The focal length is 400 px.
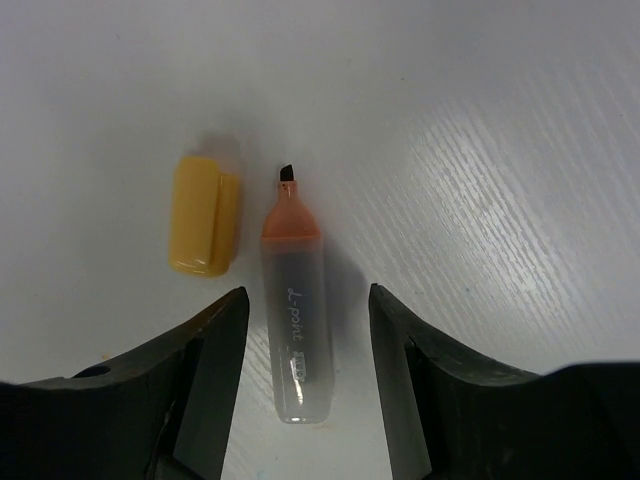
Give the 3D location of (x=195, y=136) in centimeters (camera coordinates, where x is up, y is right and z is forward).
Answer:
(4.1, -4.9, 15.1)

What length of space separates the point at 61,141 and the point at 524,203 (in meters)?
0.182

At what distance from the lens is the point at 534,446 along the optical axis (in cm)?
4.0

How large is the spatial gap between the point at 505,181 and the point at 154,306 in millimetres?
151

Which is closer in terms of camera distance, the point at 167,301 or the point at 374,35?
the point at 374,35

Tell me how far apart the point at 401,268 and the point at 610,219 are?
8.3 cm

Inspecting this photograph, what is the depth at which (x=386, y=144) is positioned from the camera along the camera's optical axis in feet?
0.491

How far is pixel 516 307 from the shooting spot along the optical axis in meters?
0.161

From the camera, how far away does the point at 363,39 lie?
142 millimetres

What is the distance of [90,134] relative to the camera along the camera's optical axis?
153mm

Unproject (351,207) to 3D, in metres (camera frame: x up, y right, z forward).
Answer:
(0.014, 0.012, 0.155)

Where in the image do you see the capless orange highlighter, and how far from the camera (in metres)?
(292, 331), 0.151 metres

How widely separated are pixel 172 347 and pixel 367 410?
0.112 meters

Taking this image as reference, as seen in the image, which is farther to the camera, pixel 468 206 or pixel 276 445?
pixel 276 445

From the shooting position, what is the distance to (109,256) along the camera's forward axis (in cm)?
16.3

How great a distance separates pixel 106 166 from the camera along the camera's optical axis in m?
0.155

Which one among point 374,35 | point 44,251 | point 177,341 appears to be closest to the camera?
point 177,341

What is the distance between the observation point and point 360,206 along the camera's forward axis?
0.508 ft
